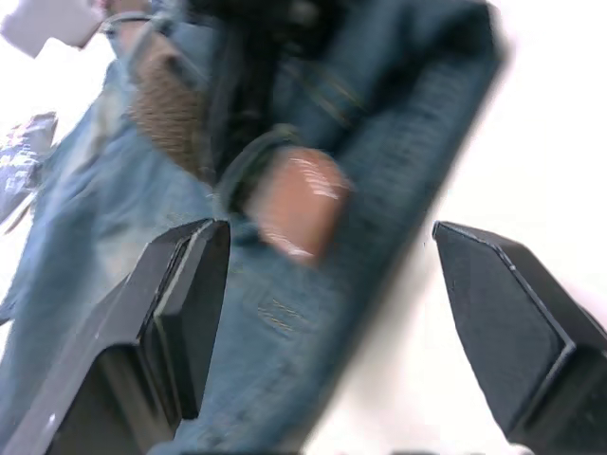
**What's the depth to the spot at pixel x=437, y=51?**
Roughly 5 in.

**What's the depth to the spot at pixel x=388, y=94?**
Roughly 5 in.

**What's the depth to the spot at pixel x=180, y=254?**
Roughly 3 in.

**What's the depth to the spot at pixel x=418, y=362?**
Roughly 4 in.

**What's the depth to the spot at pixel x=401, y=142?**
Roughly 5 in.

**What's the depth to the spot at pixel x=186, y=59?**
Roughly 6 in.

